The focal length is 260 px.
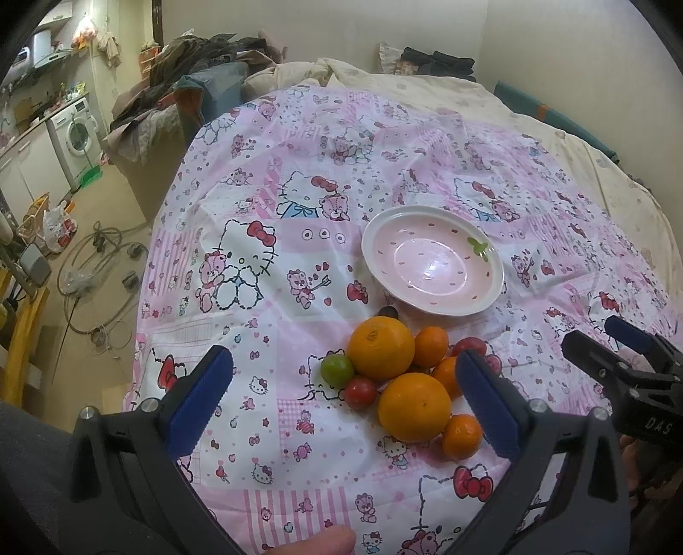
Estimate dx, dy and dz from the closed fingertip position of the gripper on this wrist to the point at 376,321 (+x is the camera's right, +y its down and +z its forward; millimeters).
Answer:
(31, 10, 112)

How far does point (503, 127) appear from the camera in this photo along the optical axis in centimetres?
79.1

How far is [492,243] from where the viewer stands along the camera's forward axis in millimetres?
372

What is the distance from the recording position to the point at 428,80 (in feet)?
3.467

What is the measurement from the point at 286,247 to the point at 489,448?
0.318 m

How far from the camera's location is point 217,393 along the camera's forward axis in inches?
3.46

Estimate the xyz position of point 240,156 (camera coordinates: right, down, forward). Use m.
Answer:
(-0.193, -0.220, 0.433)

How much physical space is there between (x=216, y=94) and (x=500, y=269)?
58.8 centimetres

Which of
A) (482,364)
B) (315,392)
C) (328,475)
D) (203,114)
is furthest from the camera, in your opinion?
(203,114)

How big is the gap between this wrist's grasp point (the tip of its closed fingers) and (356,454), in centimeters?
12.7

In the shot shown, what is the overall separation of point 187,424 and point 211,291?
224 millimetres

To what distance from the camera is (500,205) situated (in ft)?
1.409

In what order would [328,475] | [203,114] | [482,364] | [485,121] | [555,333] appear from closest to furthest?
[482,364] < [328,475] < [555,333] < [203,114] < [485,121]

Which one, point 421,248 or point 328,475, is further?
point 421,248

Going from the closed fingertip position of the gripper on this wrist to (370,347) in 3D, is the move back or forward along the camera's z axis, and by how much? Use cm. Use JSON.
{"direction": "forward", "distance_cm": 9.4}

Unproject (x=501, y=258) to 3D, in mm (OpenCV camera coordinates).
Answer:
(241, -23, 349)

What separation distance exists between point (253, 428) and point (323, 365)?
0.283ft

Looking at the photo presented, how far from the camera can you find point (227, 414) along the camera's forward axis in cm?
18.4

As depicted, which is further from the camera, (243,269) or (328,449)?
(243,269)

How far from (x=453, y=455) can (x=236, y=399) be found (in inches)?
7.54

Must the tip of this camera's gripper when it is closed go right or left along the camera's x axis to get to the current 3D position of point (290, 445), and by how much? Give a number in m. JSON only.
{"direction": "left", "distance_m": 0.042}

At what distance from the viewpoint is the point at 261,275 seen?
0.290 m

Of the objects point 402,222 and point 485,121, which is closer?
point 402,222

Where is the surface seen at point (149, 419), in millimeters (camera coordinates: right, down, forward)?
(-58, 43, 53)

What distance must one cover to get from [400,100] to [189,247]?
0.904 metres

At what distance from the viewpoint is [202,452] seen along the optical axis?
158 mm

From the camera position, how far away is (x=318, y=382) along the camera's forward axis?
0.763 ft
